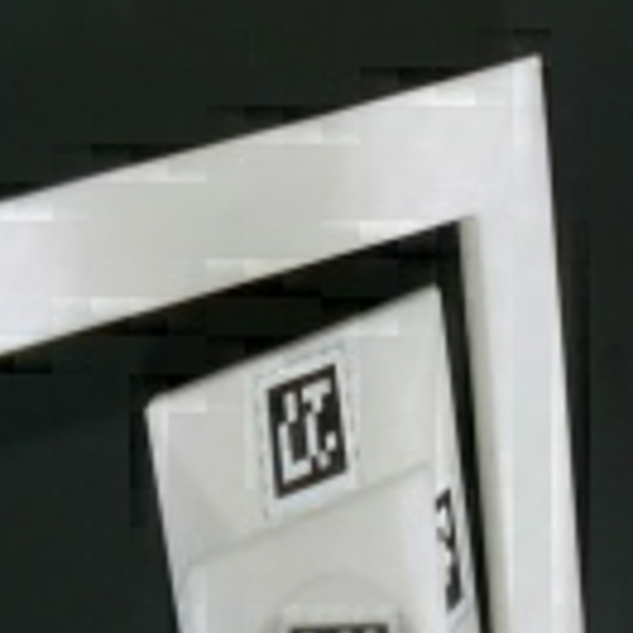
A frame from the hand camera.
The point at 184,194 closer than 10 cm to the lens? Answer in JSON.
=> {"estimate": false}
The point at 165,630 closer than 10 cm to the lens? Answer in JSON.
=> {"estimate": false}
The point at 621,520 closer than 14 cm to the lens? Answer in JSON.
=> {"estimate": false}
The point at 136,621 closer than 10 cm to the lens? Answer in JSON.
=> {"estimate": false}
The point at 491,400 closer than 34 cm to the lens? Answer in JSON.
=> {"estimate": true}
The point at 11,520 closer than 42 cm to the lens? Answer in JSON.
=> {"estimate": true}
